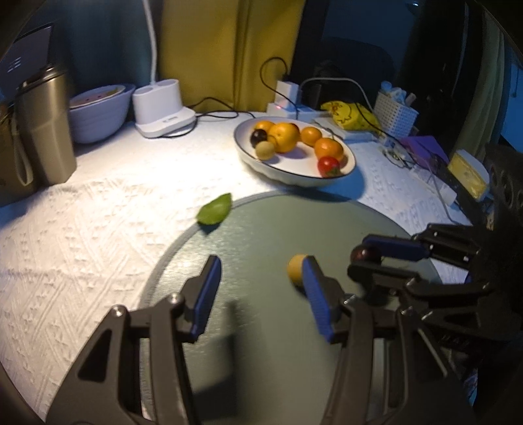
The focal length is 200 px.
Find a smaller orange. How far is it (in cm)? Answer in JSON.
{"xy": [326, 146], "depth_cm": 25.8}
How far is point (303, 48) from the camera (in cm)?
35.8
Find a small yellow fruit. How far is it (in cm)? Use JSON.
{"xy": [295, 264], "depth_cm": 14.0}
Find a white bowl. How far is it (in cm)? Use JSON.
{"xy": [302, 157], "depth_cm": 28.2}
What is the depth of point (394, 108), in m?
0.369
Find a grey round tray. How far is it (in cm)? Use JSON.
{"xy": [260, 365], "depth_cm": 10.3}
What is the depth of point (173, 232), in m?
0.167
